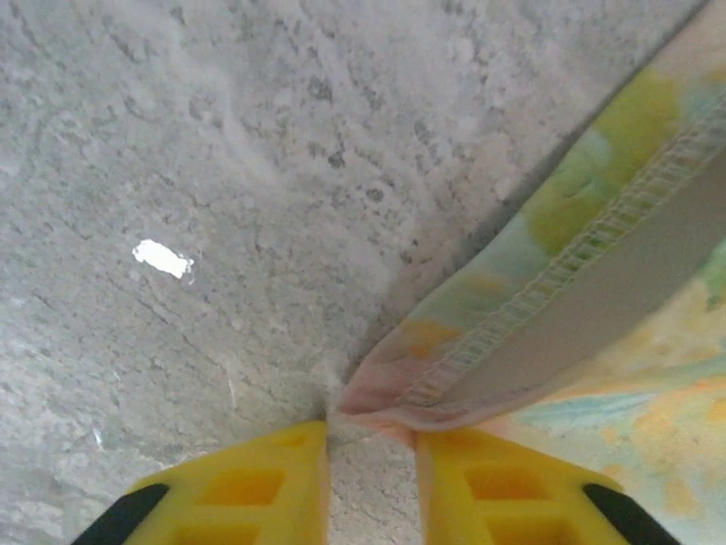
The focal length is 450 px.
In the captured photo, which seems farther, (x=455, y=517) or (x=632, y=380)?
(x=632, y=380)

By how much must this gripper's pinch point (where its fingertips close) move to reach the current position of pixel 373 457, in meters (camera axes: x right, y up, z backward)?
(0.000, -0.004, -0.002)

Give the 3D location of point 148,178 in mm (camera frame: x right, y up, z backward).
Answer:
(-34, 15, -68)

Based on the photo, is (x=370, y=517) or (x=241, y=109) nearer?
(x=241, y=109)

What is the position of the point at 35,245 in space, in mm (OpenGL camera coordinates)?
(-54, 4, -72)

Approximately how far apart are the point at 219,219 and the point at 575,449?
3.52 inches

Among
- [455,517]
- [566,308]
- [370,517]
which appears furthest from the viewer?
[370,517]

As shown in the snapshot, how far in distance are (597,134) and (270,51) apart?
5.1 cm

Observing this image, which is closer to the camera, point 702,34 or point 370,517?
point 702,34

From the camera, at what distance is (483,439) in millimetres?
77

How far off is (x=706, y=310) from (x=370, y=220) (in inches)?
2.57

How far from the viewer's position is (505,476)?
0.07 meters

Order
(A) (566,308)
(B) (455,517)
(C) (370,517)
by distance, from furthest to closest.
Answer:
(C) (370,517)
(A) (566,308)
(B) (455,517)

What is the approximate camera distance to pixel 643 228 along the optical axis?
74 mm

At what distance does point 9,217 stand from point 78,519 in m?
0.07

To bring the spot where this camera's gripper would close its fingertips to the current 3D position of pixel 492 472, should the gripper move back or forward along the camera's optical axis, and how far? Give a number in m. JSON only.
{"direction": "back", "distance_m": 0.022}

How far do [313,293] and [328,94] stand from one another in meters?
0.03

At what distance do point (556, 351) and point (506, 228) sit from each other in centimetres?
2.5

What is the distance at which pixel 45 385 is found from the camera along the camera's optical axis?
84 millimetres

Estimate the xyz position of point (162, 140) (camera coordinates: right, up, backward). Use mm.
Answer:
(-31, 20, -66)

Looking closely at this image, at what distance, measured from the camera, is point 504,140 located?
6.9 centimetres

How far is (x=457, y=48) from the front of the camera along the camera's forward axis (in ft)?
0.21

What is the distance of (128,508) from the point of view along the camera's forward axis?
0.190ft

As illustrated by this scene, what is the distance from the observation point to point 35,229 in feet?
0.23

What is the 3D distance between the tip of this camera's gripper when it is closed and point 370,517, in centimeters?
2.4

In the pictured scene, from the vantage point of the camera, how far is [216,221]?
72 millimetres

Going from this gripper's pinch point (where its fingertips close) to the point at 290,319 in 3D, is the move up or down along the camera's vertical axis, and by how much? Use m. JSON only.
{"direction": "up", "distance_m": 0.027}
